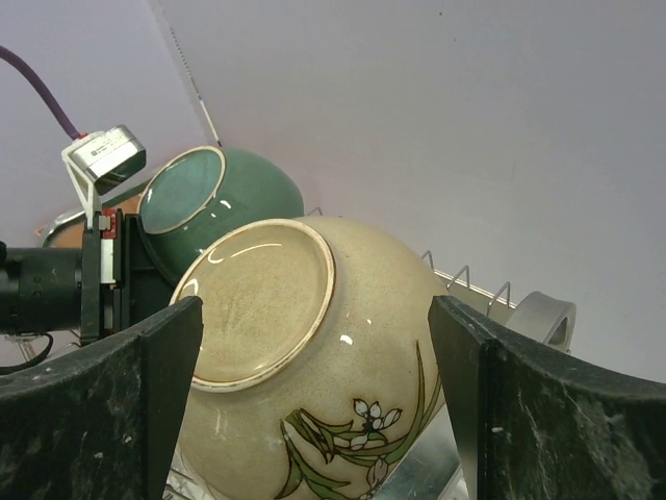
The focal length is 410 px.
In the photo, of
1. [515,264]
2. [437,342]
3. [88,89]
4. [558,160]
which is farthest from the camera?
[88,89]

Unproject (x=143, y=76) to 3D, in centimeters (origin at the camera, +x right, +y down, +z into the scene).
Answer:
(-35.4, -32.3, 74.9)

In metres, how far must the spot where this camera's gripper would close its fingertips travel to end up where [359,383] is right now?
0.042

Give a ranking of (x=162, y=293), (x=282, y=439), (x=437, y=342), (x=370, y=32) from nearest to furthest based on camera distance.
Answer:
1. (x=437, y=342)
2. (x=282, y=439)
3. (x=162, y=293)
4. (x=370, y=32)

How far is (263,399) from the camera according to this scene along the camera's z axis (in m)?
0.169

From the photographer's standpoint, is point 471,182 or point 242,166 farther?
point 471,182

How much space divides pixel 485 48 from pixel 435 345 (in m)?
0.372

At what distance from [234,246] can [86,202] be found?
12.2cm

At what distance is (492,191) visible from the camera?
50.0 cm

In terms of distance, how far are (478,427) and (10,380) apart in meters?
0.103

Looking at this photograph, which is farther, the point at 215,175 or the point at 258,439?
the point at 215,175

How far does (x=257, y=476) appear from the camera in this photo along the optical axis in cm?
17.4

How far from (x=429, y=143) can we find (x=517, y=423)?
478 millimetres

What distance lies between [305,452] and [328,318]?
5.5cm

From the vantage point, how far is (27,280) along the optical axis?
25.1 cm

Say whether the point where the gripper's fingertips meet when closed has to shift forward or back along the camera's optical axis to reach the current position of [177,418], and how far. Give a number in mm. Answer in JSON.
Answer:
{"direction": "back", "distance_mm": 27}

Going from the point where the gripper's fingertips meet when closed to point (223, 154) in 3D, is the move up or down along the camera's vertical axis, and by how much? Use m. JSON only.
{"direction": "up", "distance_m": 0.096}

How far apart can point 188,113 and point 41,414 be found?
0.869m

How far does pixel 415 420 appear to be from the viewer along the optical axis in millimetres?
169

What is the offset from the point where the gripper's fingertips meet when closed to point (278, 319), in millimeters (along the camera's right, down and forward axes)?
(-19, 13, 40)

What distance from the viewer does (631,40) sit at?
32.9cm

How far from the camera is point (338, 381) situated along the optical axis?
0.165 m

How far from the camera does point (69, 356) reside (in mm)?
92

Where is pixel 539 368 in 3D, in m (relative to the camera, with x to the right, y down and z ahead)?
(0.040, 0.023, 0.079)

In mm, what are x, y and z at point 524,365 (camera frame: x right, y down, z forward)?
(38, 23, 82)

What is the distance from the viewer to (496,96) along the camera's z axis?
1.404 ft

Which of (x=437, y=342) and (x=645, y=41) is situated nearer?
(x=437, y=342)
